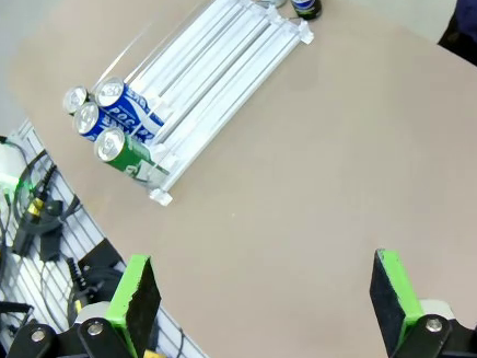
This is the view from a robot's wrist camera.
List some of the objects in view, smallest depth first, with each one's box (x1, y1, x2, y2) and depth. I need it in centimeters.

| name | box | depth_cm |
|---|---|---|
| green soda can | [94, 128, 155, 182] | 52.5 |
| blue soda can | [73, 102, 120, 141] | 55.2 |
| blue soda can | [94, 77, 164, 142] | 59.0 |

